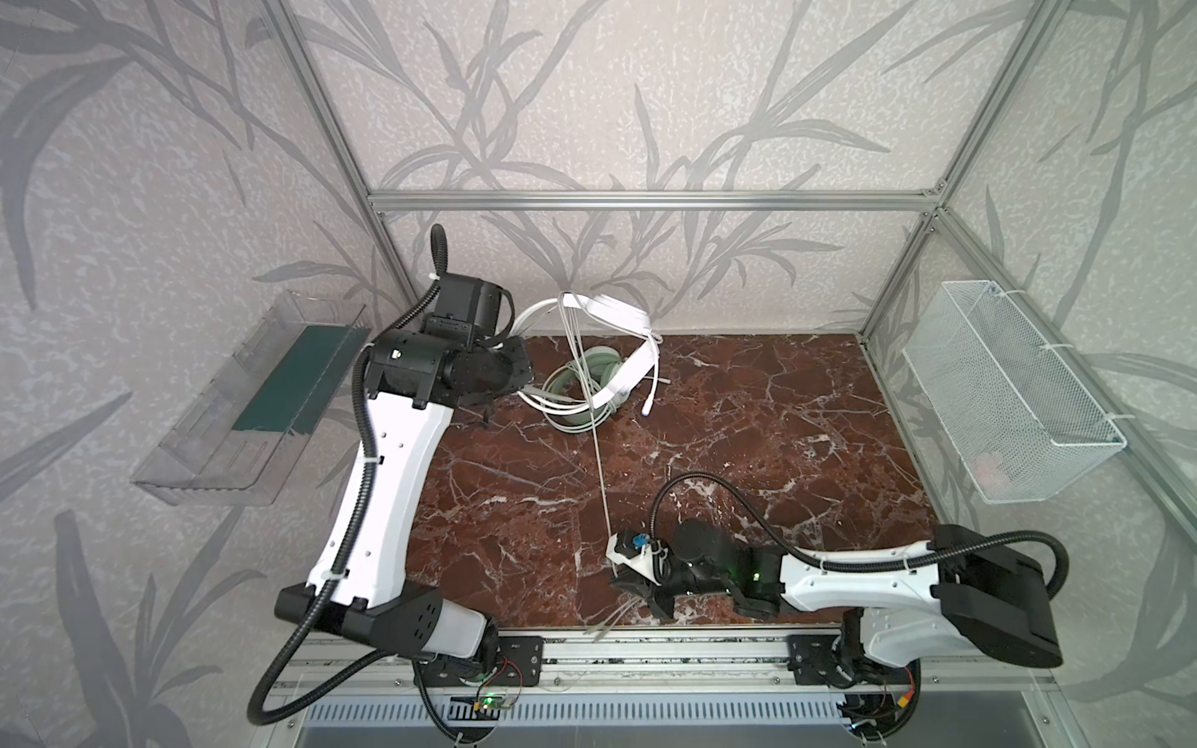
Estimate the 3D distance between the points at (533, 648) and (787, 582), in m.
0.45
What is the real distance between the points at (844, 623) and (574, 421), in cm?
62.6
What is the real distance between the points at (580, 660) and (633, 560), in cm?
26.5
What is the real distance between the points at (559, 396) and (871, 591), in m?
0.45
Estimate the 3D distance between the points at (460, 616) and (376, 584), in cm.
23.5
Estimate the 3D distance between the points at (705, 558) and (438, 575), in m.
0.54
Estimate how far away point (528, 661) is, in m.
0.74
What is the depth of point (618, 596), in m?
0.82
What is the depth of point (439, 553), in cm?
86.9
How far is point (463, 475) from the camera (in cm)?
98.2
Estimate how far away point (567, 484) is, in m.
0.96
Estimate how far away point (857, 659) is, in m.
0.65
